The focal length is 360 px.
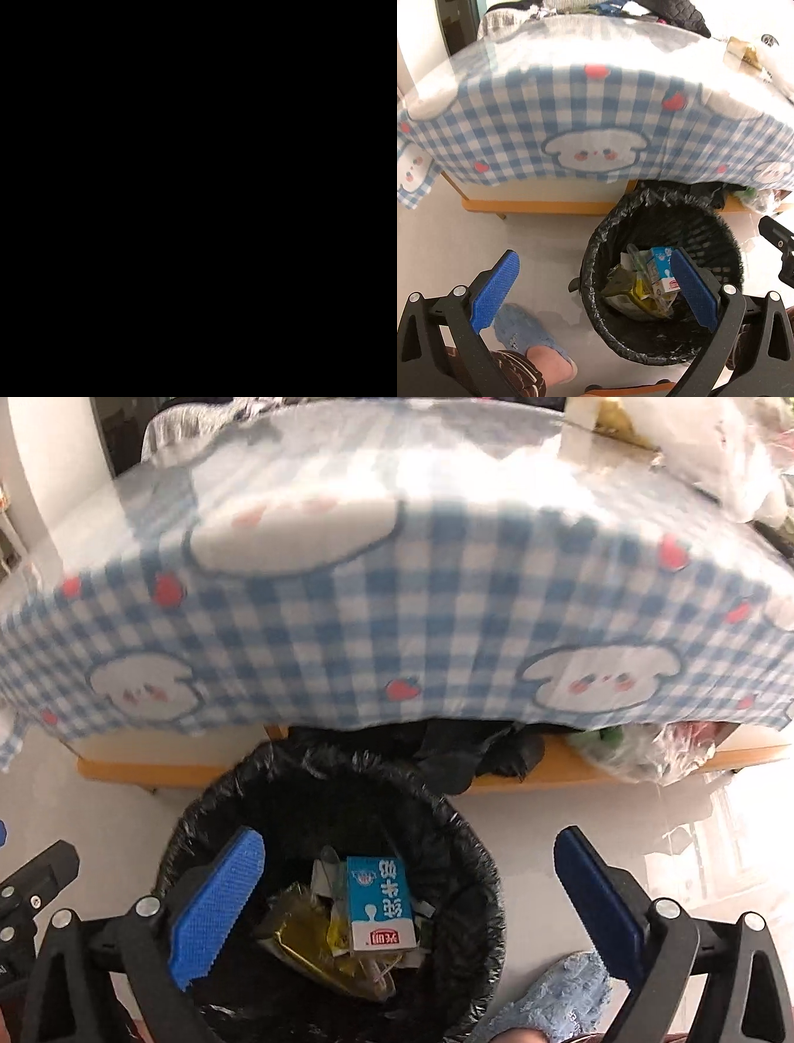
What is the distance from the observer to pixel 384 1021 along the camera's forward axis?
0.246 meters

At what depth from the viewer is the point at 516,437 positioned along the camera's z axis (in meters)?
0.237

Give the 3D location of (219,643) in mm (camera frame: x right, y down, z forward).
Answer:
(-105, -45, 192)

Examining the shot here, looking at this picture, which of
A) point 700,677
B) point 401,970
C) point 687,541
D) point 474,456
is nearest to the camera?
point 687,541

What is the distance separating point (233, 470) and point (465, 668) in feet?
0.747

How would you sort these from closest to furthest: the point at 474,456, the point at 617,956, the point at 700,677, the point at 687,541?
1. the point at 617,956
2. the point at 687,541
3. the point at 474,456
4. the point at 700,677

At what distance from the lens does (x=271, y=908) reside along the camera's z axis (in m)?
0.356

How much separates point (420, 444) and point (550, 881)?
0.543m

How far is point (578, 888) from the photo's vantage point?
8.7 centimetres

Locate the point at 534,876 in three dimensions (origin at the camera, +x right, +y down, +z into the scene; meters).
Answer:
(0.199, 0.227, 0.464)

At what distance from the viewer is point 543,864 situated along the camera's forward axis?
1.552 ft

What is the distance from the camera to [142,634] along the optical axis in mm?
179

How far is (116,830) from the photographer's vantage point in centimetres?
52.6

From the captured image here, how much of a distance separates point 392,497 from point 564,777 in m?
0.349

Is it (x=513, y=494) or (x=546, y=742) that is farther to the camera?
(x=546, y=742)

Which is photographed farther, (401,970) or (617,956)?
(401,970)

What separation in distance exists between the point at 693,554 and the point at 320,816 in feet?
1.240

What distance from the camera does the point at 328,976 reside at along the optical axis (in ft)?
1.002

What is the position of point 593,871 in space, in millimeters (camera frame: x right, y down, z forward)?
(53, 41, 80)

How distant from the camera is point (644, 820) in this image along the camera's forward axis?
0.497 metres

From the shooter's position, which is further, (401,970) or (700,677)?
(401,970)

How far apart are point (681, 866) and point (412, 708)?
0.583m

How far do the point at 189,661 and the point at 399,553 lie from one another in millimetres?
149
